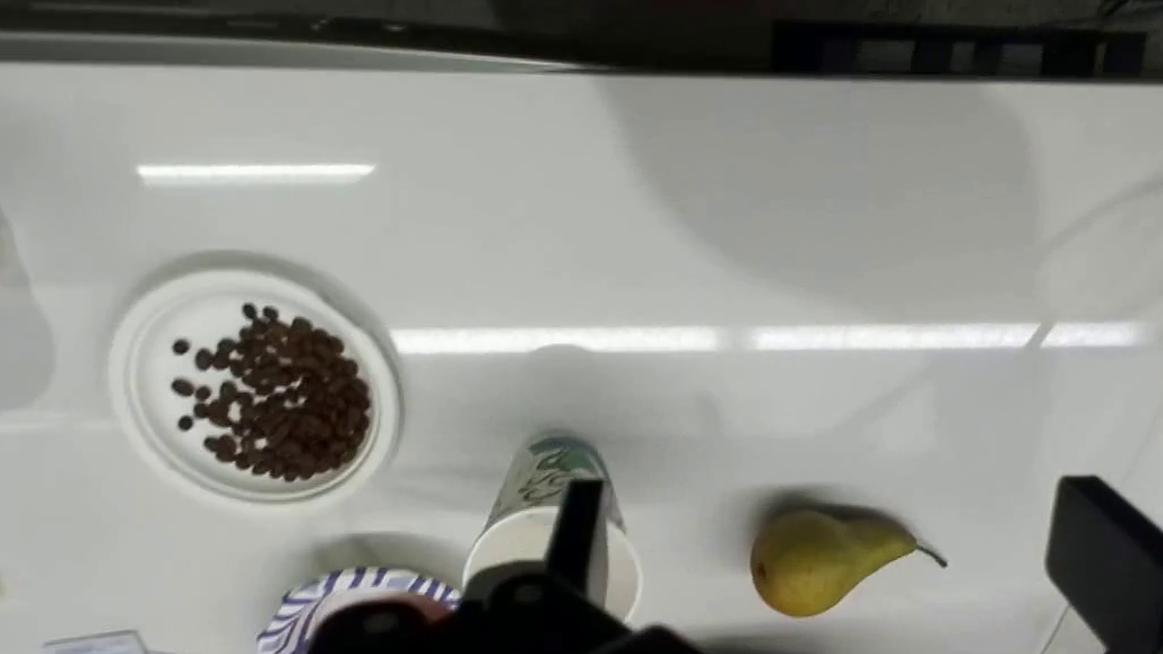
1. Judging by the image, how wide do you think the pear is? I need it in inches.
2.2 inches
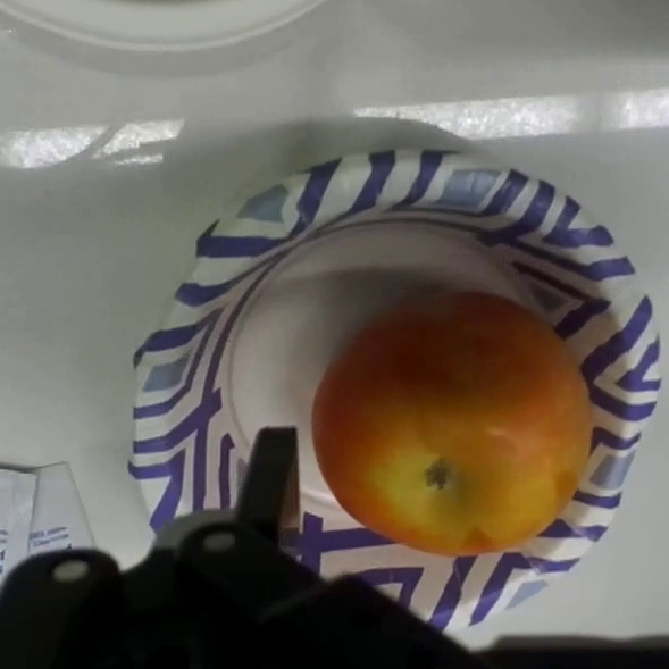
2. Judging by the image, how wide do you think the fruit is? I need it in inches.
2.9 inches
